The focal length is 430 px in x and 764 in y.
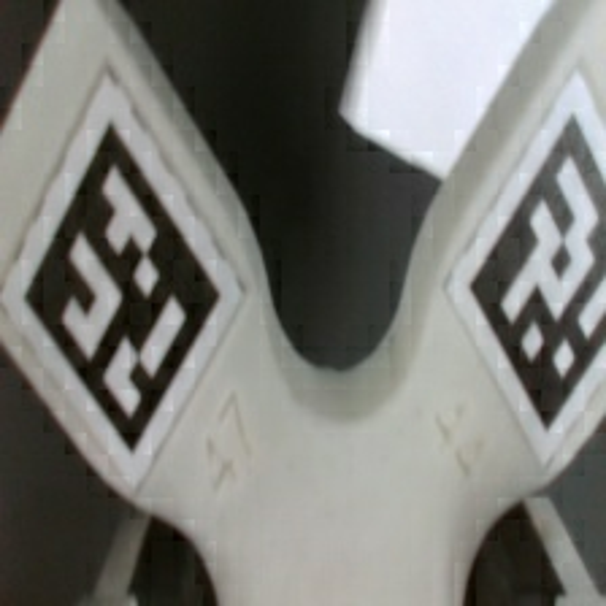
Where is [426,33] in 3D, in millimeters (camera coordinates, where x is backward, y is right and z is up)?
(-128, 35, 44)

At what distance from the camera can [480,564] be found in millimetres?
73

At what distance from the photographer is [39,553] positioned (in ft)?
0.475

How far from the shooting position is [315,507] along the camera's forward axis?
2.75 inches

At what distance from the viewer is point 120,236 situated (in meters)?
0.059

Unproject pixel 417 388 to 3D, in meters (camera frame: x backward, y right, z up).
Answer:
(-0.066, 0.017, -0.008)

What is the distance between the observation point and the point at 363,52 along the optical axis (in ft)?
0.417

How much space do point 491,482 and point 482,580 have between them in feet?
0.034

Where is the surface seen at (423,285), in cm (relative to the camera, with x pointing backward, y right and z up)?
(-6.6, 1.8, 0.1)

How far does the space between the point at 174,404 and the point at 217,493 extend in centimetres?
1.1

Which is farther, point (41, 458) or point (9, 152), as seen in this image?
point (41, 458)

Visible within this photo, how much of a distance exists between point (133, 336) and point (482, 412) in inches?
2.09

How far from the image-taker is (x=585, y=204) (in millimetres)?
61

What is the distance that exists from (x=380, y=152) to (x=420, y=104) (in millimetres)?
15

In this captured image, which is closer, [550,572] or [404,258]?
[550,572]

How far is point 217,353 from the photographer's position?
0.209 feet

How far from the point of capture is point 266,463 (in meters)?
0.068

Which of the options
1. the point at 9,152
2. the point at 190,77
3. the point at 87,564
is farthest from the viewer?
the point at 87,564

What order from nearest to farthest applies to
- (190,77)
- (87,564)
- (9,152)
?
(9,152)
(190,77)
(87,564)

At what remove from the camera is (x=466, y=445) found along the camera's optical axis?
6.8 centimetres

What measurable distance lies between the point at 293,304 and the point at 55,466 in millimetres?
83

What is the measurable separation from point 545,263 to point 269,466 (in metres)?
0.045
